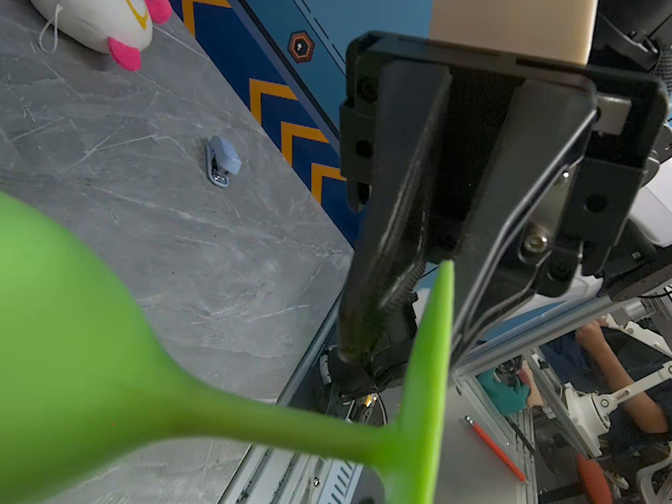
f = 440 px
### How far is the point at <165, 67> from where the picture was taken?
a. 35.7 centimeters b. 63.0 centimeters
b. 63.0 centimeters

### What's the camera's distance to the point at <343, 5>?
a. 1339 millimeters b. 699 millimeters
b. 699 millimeters

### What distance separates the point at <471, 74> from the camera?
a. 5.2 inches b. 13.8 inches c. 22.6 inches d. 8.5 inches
a. 5.2 inches

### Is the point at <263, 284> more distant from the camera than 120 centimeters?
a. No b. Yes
a. No

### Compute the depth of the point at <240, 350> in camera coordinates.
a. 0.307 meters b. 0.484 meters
b. 0.484 meters

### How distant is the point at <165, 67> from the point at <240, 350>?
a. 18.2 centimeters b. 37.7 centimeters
b. 37.7 centimeters

